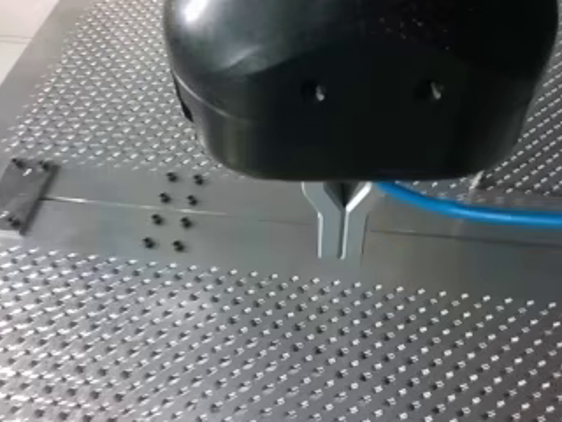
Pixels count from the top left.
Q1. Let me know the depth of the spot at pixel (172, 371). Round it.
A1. Maybe 45 centimetres.

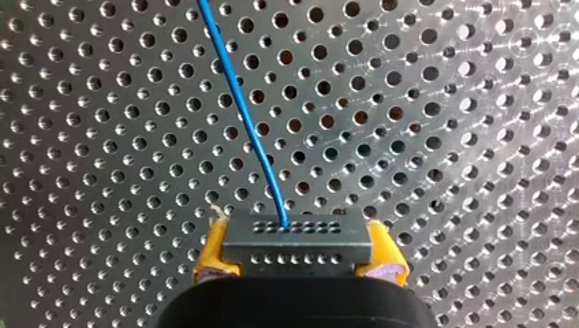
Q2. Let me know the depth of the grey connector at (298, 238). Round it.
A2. Maybe 11 centimetres.

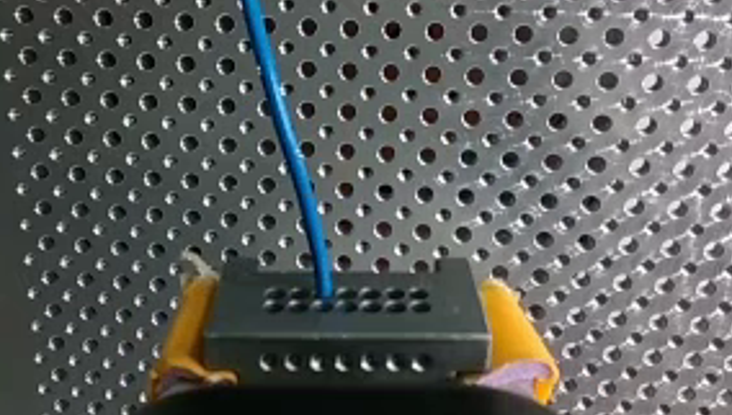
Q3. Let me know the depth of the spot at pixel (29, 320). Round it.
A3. Maybe 43 centimetres.

